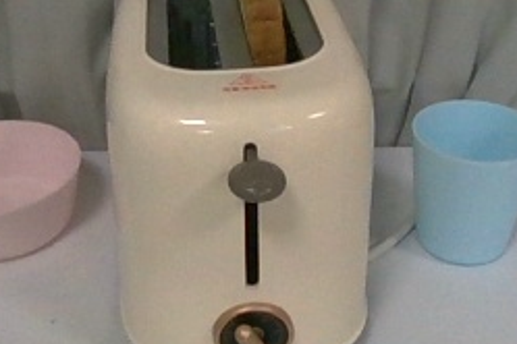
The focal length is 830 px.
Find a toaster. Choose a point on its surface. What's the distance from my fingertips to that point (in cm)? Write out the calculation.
Where the fingertips would meet: at (269, 326), depth: about 10.0 cm
Toaster: at (241, 162), depth: about 35.0 cm
Ahead = object depth - fingertip depth = 35.0 - 10.0 = 25.0 cm
Right of the fingertips: about 0.8 cm
Down from the fingertips: about -1.3 cm
Total distance = sqrt(ahead^2 + right^2 + down^2) = sqrt(25.0^2 + 0.8^2 + (-1.3)^2) = 25.0 cm
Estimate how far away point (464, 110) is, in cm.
52.3
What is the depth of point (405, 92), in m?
0.60
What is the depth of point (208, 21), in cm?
47.3
